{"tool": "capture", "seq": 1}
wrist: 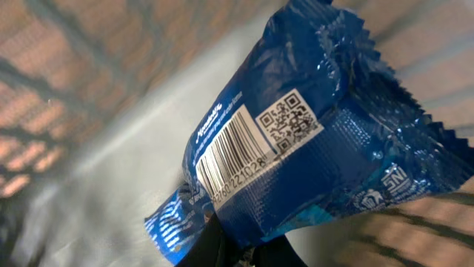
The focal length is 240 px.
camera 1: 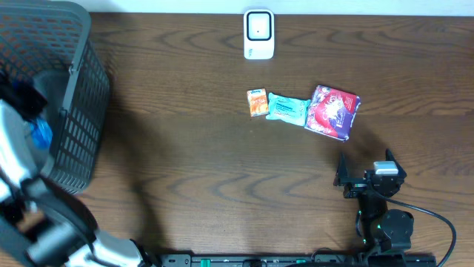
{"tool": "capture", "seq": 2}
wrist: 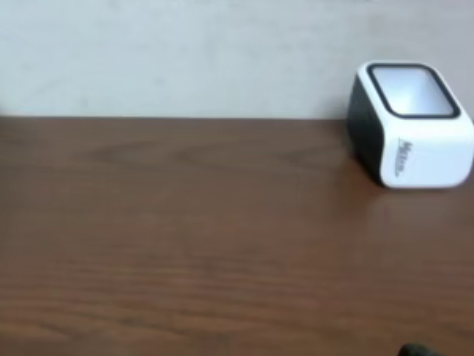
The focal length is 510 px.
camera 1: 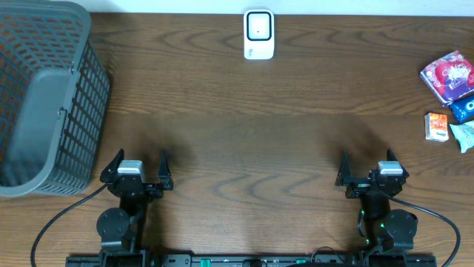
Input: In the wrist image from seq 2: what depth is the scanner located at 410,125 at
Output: 485 mm
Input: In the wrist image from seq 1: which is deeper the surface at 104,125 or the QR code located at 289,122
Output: The surface at 104,125
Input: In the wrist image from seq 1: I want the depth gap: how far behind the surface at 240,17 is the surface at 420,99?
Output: 73 mm
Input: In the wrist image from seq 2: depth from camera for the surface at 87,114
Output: 574 mm
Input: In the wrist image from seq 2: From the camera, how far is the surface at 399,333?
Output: 355 mm
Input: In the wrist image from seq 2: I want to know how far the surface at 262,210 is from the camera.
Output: 460 mm
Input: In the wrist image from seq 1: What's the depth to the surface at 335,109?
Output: 61 mm
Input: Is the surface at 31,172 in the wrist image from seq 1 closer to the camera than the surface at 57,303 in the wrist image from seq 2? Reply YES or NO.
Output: YES
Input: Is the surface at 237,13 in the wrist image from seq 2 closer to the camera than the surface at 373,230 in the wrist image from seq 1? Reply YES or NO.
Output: NO
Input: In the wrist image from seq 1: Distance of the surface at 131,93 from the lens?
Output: 206 mm
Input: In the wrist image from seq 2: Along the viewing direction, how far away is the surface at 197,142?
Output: 558 mm
